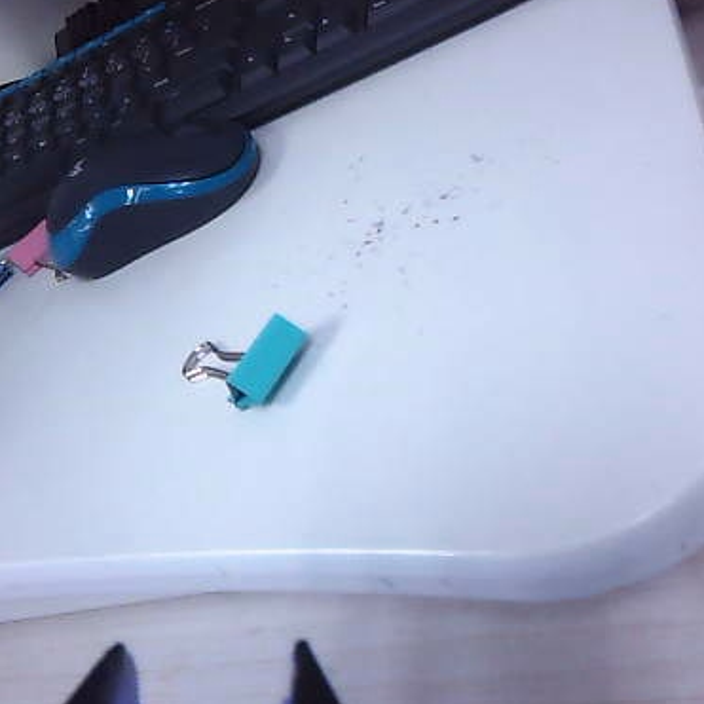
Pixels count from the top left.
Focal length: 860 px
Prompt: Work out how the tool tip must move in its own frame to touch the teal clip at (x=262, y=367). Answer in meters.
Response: Using the gripper's own axes, the move from the fingertips to the teal clip at (x=262, y=367) is 0.004 meters left, 0.057 meters down and 0.137 meters forward.

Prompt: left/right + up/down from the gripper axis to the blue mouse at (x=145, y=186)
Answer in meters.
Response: The alignment correction needed for the blue mouse at (x=145, y=186) in the gripper frame is 0.056 meters left and 0.051 meters down.

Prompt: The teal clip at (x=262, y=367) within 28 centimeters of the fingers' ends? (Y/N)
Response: Y

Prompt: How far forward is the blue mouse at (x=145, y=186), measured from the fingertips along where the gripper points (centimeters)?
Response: Only counting the approach direction, the blue mouse at (x=145, y=186) is forward of the fingertip plane by 25.2 centimeters.

